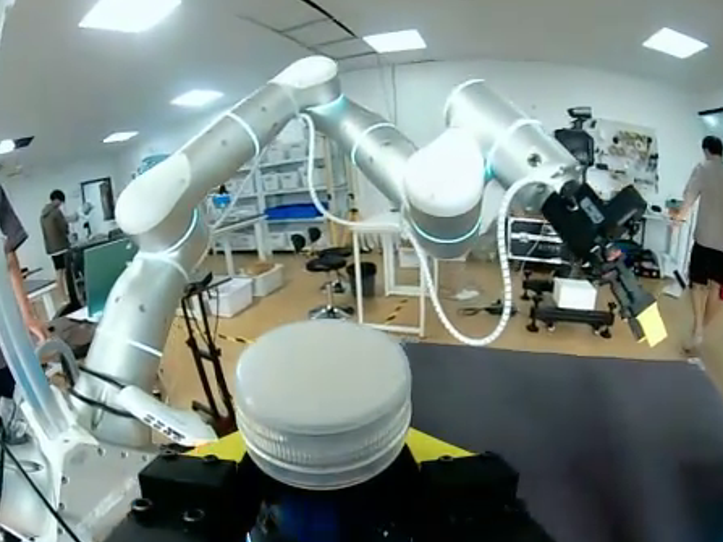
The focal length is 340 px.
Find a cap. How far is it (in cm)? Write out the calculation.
Location: (324, 385)
Endpoints: (236, 405), (410, 405)
Apparent size = 410 - 236 = 174 px
Real size ~ 4.0 cm
Depth = focal length * real size / apparent size = 340 * 4.0 / 174 = 7.8 cm
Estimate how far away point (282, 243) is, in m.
4.43
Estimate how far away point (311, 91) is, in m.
0.53
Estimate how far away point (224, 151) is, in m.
0.48
